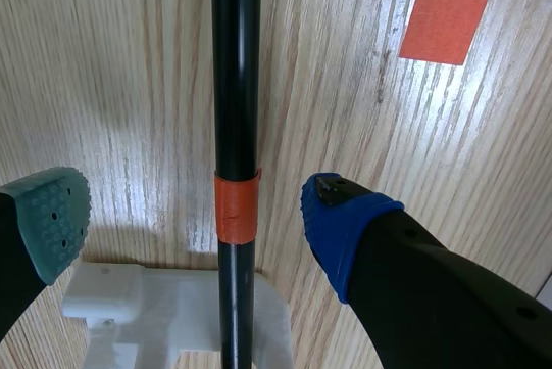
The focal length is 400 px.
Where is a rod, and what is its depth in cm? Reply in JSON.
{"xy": [236, 84], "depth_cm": 9.7}
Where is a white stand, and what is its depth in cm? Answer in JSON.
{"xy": [186, 340], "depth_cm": 15.0}
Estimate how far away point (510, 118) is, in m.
0.128
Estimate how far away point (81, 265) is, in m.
0.156
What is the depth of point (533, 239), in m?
0.156
